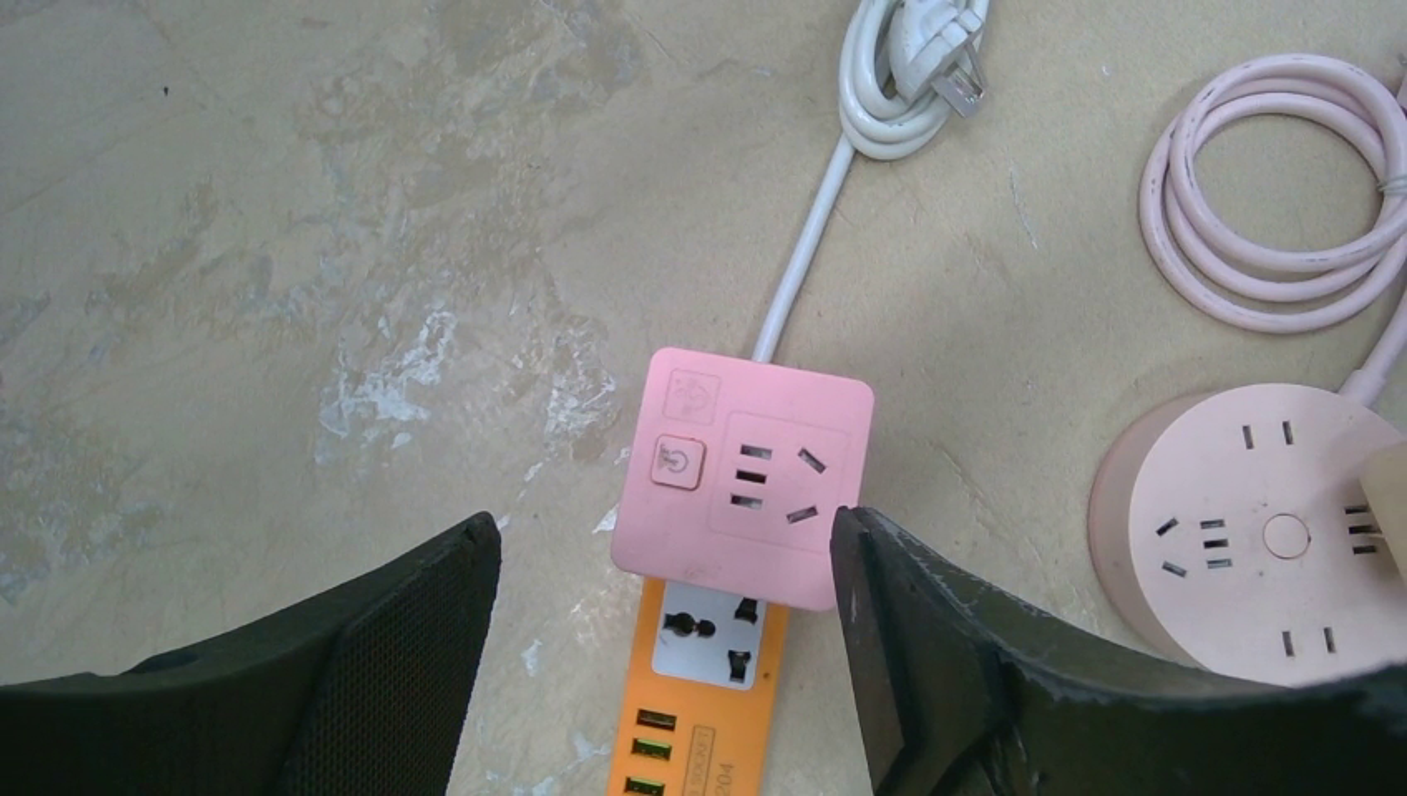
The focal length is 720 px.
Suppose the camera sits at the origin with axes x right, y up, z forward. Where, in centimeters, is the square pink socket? [0.8, -1.7, 17.9]
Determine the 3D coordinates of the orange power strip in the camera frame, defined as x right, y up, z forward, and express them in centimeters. [-0.6, -10.3, 22.9]
